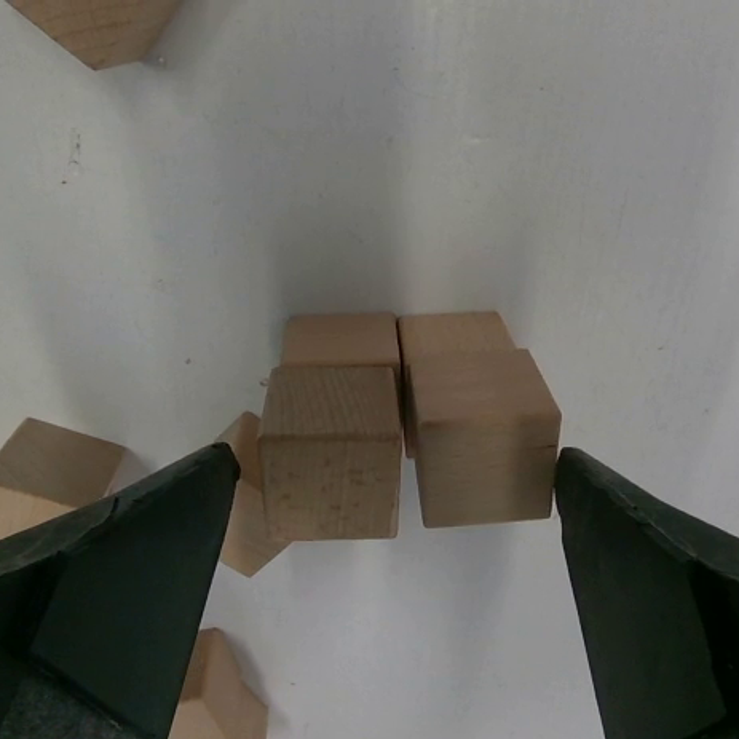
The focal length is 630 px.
- How much is the width of the cube at (x=329, y=423)? Use a full sentence.
- Side to side, the width of the cube at (x=329, y=423) is about 2.9 cm.
- please estimate depth for the cube at (x=329, y=423)
Use a full sentence.
- Relative to the camera, the cube at (x=329, y=423) sits at a depth of 13.4 cm.
